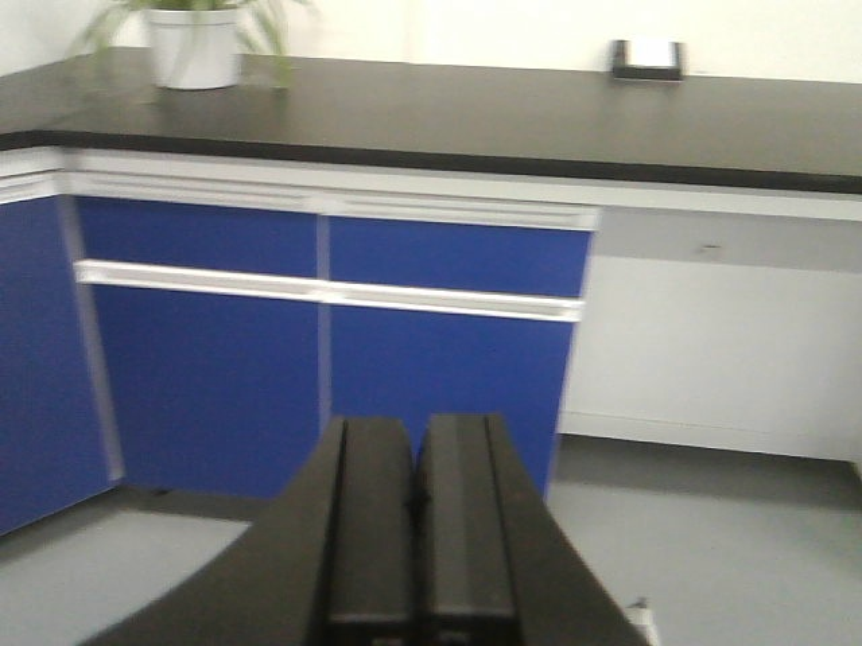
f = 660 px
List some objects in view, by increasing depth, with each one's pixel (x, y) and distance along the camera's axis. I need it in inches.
- blue cabinet: [404, 253], 38.4 in
- blue cabinet: [146, 232], 39.5 in
- blue cabinet: [410, 366], 41.7 in
- blue cabinet: [53, 456], 44.2 in
- blue cabinet: [213, 393], 44.3 in
- small white object: [190, 50], 46.0 in
- small white object: [641, 51], 54.2 in

